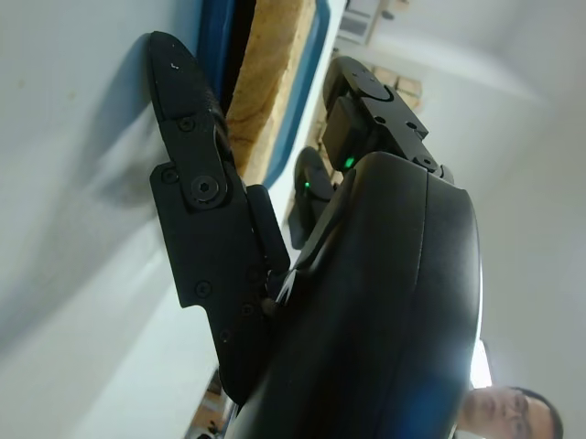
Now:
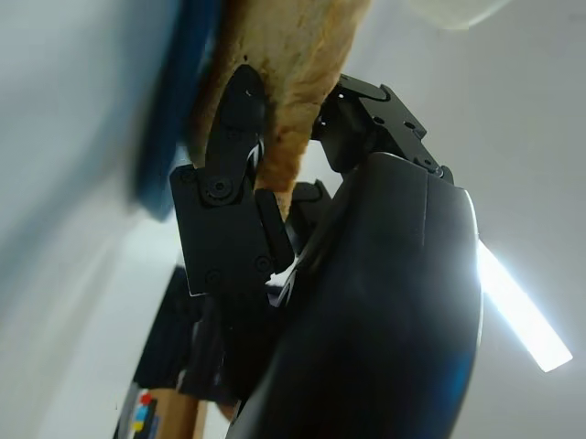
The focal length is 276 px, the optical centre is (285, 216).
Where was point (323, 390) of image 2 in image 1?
on the gripper
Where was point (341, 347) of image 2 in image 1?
on the gripper
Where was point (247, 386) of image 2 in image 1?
on the gripper
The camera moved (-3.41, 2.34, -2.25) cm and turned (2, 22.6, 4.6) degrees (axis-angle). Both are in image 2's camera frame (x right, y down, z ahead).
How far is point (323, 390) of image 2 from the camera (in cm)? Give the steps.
In image 1: it moves with the camera, so can't triangulate
Depth: about 5.2 cm
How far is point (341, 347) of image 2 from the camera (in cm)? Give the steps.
In image 1: it moves with the camera, so can't triangulate
Depth: about 5.3 cm
